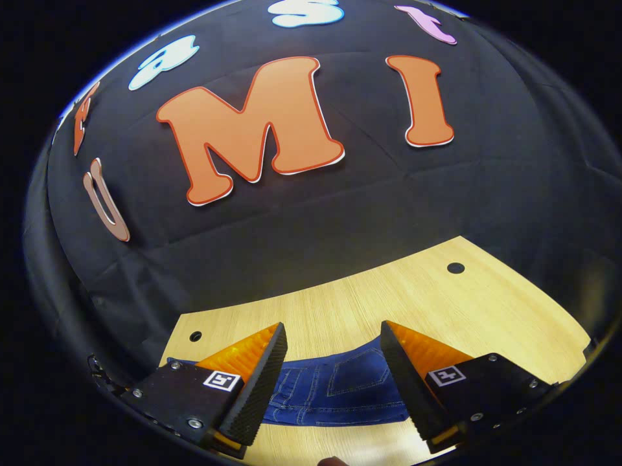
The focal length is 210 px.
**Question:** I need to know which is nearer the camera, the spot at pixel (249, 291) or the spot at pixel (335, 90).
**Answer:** The spot at pixel (335, 90)

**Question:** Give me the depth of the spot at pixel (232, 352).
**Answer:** ~9.9 centimeters

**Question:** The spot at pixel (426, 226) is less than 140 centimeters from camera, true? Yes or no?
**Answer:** Yes

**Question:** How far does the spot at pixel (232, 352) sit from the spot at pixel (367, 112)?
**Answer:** ~48.8 centimeters

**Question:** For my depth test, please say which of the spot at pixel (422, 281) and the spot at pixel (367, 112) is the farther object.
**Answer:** The spot at pixel (422, 281)

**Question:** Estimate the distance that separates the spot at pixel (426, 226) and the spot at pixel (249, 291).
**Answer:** ~60.0 centimeters

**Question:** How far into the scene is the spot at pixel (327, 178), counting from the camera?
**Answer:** ~43.7 centimeters

